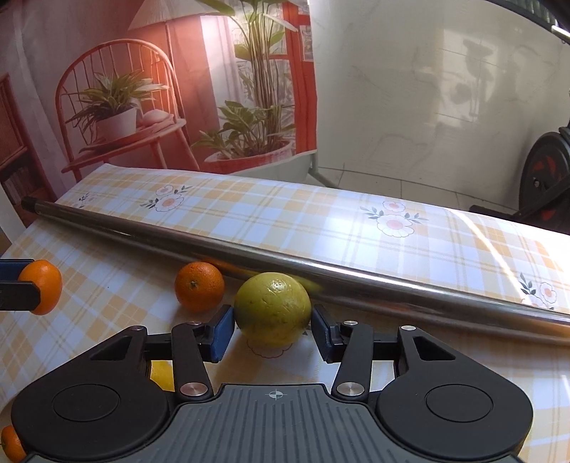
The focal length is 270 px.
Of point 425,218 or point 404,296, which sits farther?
point 425,218

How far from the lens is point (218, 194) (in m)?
0.32

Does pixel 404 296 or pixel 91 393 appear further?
pixel 404 296

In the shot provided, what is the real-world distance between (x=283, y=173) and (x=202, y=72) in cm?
51.6

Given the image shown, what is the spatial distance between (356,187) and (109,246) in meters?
1.12

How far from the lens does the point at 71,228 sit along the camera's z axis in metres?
0.32

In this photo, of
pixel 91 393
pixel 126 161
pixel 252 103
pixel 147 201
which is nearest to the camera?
pixel 91 393

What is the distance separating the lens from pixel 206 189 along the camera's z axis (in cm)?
33.8

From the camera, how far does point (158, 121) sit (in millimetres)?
737

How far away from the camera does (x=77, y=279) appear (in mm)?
238

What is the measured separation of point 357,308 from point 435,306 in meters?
0.06

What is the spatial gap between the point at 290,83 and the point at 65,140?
808 mm

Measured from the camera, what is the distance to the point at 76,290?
0.745 feet

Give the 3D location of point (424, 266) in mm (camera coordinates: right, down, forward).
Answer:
(131, 15, 205)

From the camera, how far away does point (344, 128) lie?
1111 mm

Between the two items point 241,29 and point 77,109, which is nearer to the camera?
point 77,109

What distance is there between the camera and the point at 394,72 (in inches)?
33.44

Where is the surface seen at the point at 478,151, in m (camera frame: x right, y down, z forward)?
(0.954, -0.453, 0.900)

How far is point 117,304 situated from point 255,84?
847 mm

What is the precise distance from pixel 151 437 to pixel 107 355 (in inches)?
1.62

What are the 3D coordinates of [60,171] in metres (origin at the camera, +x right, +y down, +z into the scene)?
(-0.729, -0.265, 0.666)

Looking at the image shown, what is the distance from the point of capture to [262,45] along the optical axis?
27.46 inches

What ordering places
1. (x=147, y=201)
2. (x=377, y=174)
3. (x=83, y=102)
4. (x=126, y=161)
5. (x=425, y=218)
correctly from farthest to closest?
(x=377, y=174)
(x=126, y=161)
(x=83, y=102)
(x=147, y=201)
(x=425, y=218)
